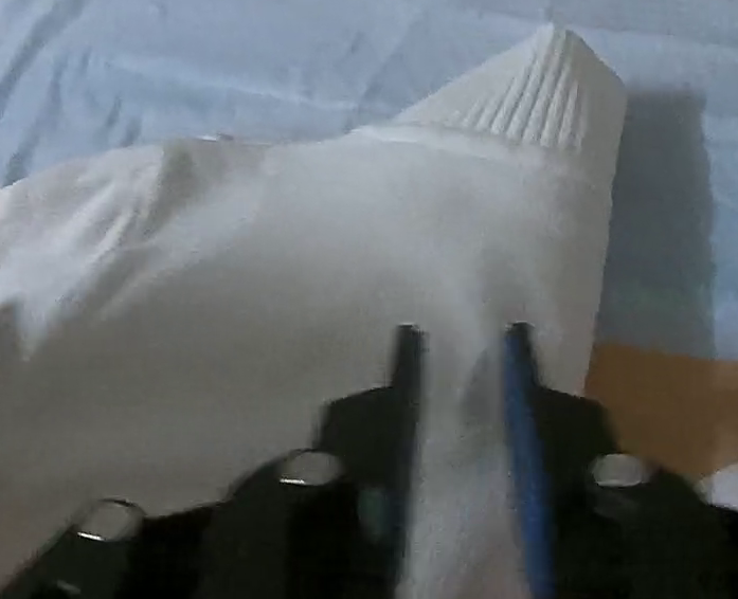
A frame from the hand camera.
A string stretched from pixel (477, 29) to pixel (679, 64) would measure 8.7 centimeters.
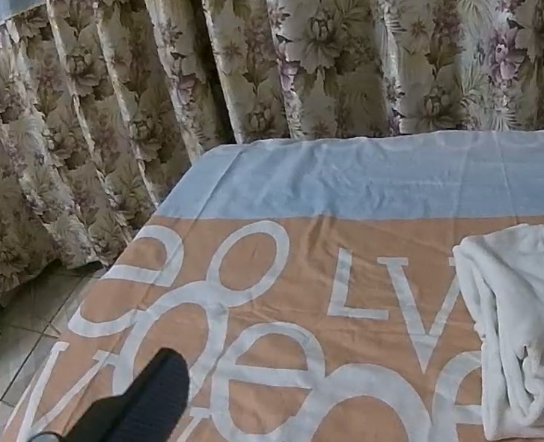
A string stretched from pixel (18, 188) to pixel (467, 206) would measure 154.6 centimeters.
